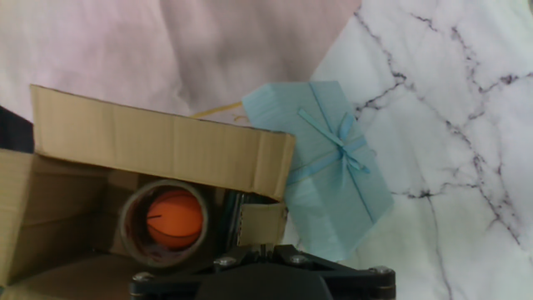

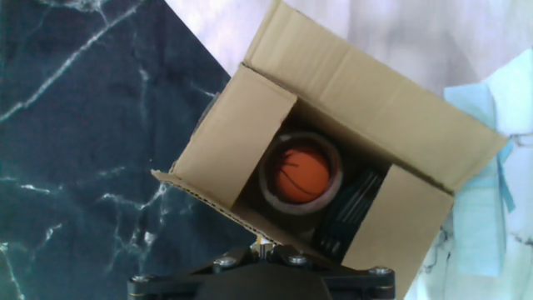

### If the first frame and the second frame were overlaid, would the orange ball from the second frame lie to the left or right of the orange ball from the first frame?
right

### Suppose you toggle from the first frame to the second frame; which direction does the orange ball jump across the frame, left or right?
right

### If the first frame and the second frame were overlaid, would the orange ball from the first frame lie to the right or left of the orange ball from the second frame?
left

